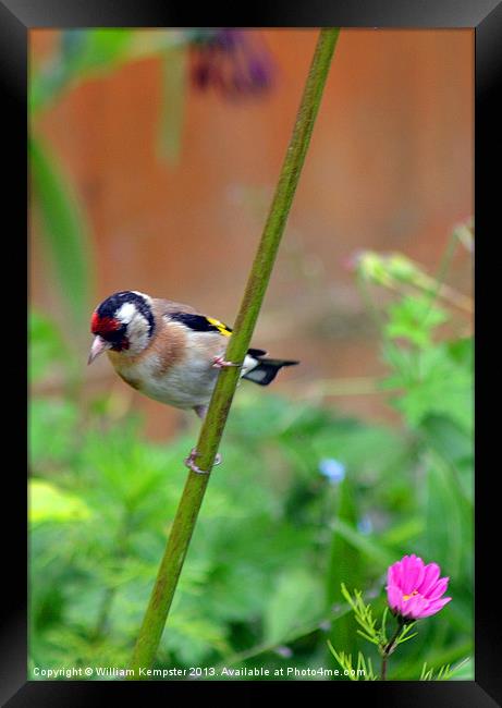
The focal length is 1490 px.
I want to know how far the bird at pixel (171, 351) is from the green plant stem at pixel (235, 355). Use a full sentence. The distance from the bird at pixel (171, 351) to the green plant stem at pixel (235, 355) is 7.3 cm.
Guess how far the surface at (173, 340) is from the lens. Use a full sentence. From the viewpoint of this photo, the surface at (173, 340) is 80.3 cm away.
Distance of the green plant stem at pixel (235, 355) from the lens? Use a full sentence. The green plant stem at pixel (235, 355) has a depth from the camera of 72.9 cm.
